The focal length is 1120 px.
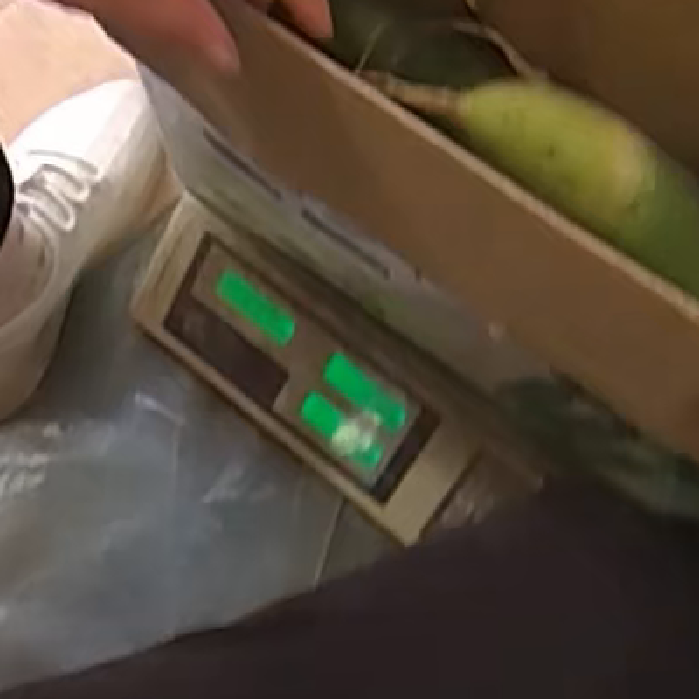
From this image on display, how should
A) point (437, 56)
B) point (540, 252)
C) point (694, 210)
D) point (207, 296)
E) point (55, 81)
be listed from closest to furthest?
point (540, 252) < point (694, 210) < point (437, 56) < point (207, 296) < point (55, 81)

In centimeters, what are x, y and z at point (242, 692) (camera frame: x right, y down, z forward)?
(-3.3, 10.5, 35.5)

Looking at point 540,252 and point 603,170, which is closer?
point 540,252

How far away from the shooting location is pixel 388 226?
1.431ft

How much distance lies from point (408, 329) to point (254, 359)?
0.129 metres

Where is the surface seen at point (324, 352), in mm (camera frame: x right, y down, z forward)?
(-14, 1, 659)

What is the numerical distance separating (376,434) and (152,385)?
152 mm

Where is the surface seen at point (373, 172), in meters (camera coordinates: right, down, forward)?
(0.009, -0.064, 0.403)

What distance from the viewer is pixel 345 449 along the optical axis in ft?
2.204

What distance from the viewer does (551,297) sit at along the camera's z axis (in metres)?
0.386

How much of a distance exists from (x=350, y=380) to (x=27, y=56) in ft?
1.180

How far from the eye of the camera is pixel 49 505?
2.283 feet

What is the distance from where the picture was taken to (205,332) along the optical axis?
695 millimetres

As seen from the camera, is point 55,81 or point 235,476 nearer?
point 235,476

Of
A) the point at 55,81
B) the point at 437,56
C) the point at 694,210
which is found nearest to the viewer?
the point at 694,210

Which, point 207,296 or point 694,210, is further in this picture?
point 207,296

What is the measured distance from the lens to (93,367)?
720mm

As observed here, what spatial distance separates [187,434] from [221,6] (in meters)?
0.376

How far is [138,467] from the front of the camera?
699 mm

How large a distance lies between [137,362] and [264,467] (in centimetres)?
10.8

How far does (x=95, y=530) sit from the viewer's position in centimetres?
69.0

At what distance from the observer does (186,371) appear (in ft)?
2.322

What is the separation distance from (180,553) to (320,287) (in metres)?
0.186
